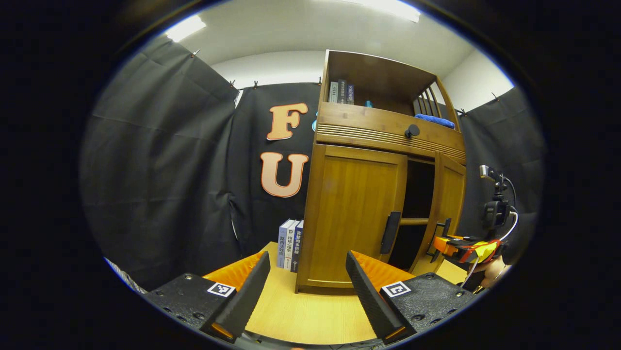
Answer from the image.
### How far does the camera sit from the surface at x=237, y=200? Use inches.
about 38.9 inches

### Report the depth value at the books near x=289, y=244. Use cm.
about 61.6 centimetres

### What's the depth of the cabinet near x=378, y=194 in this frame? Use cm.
about 39.8 centimetres

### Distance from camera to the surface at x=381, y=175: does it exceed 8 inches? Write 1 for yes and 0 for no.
1

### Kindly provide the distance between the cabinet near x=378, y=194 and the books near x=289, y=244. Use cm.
about 45.0 centimetres

